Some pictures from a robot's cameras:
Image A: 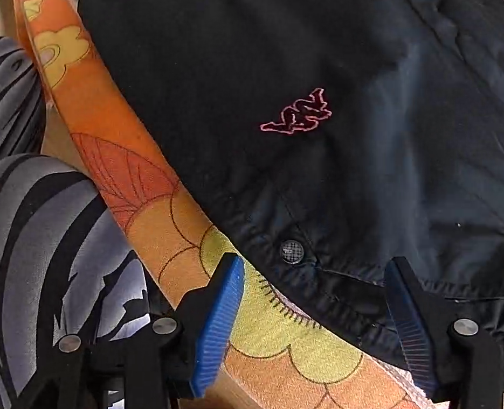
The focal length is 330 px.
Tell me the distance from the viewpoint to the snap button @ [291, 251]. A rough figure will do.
13 cm

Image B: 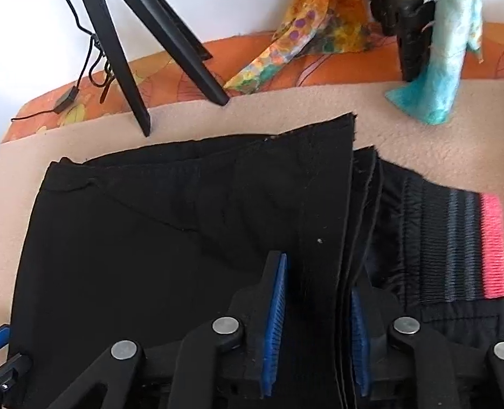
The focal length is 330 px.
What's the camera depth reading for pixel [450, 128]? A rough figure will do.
16 cm

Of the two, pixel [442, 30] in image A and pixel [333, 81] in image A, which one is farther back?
Pixel [442, 30] in image A

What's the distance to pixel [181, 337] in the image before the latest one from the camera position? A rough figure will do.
8 cm

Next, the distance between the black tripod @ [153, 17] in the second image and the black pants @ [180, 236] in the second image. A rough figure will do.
14 cm

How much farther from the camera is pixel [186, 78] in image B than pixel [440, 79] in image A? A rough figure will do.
11 cm

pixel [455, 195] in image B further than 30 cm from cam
No

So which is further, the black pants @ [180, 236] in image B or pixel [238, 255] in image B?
The black pants @ [180, 236] in image B

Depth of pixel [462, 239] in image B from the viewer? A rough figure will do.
12 cm

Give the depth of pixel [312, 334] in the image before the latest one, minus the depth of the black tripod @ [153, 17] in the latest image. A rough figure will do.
-7 cm

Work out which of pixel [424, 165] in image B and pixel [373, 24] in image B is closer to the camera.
Pixel [424, 165] in image B

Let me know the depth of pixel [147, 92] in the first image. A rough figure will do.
16 cm

